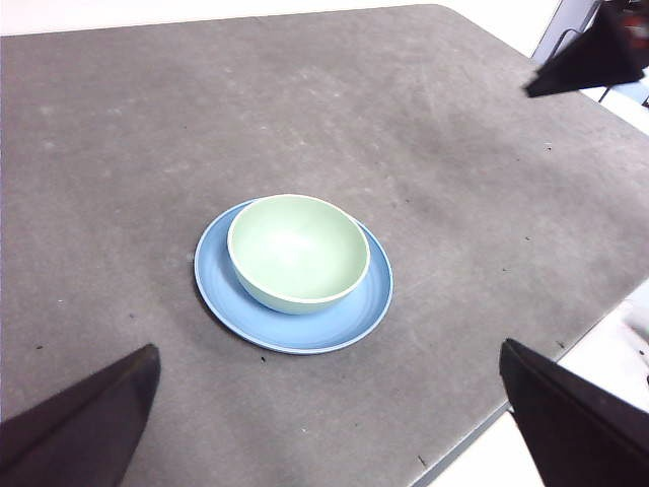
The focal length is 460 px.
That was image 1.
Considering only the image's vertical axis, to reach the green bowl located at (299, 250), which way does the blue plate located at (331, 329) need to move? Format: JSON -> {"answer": "up"}
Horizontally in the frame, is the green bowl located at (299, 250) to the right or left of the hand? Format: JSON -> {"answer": "left"}
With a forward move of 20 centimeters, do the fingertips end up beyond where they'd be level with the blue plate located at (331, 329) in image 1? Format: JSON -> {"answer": false}
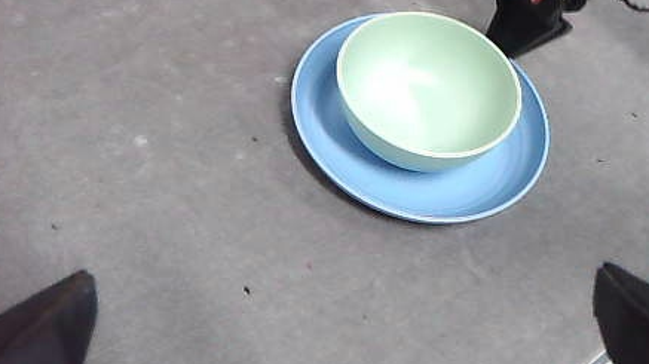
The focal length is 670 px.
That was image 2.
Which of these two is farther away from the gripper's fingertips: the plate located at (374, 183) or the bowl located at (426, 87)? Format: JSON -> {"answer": "bowl"}
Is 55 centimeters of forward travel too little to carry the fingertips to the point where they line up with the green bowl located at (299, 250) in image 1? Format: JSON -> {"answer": false}
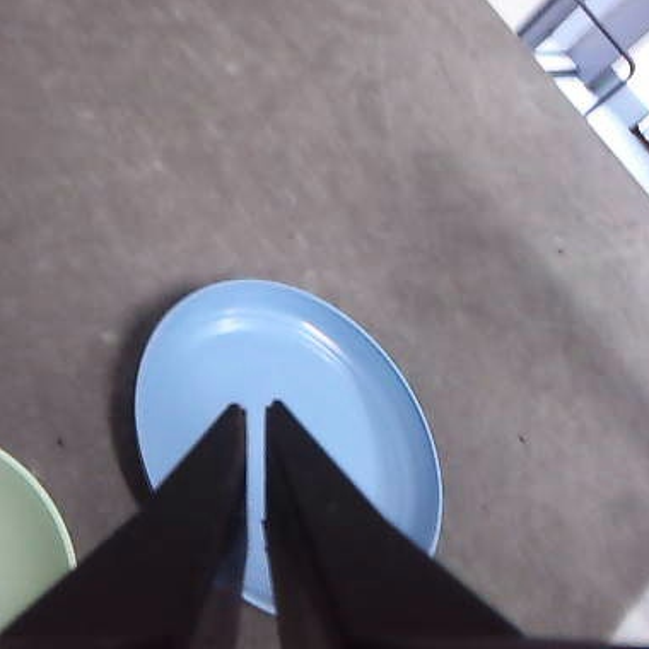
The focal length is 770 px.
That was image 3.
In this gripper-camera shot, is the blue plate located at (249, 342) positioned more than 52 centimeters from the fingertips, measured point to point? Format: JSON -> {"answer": false}
